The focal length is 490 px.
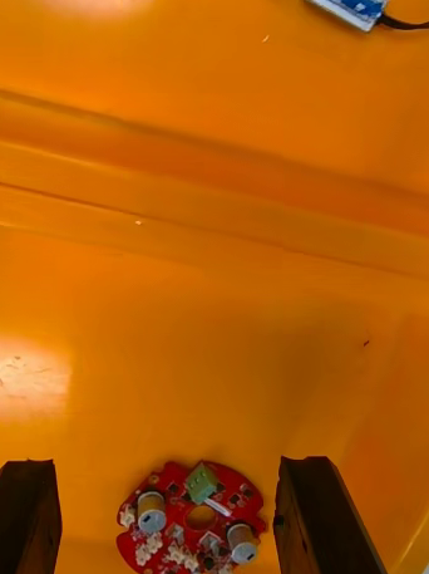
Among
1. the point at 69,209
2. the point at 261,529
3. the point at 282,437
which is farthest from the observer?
the point at 261,529

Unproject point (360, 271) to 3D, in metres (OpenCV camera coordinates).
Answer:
(0.052, -0.006, 0.183)

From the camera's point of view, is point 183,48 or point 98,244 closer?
point 98,244

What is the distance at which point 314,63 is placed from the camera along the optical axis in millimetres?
209

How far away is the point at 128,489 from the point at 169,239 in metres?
0.198

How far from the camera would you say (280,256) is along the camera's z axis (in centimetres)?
17.8

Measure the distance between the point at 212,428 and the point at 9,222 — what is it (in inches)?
7.06

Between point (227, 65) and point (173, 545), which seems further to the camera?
point (173, 545)

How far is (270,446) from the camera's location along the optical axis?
0.994 ft

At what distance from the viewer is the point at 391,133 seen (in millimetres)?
226

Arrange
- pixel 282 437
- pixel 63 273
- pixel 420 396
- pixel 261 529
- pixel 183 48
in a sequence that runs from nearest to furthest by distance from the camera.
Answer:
1. pixel 183 48
2. pixel 63 273
3. pixel 420 396
4. pixel 282 437
5. pixel 261 529

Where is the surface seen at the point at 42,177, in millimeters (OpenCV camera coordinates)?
(-57, -36, 157)

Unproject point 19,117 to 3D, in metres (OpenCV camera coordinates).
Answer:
(-0.083, -0.072, 0.197)

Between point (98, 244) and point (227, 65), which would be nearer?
point (98, 244)

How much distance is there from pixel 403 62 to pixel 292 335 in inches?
5.59

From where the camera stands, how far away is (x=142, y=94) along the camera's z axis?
207mm

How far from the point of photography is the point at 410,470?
261 millimetres

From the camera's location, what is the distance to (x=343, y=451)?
311 millimetres

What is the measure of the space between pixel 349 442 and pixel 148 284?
0.157 meters

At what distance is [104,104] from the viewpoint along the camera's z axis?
207 millimetres

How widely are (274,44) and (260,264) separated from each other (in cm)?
9.9

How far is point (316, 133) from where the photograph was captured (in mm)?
223
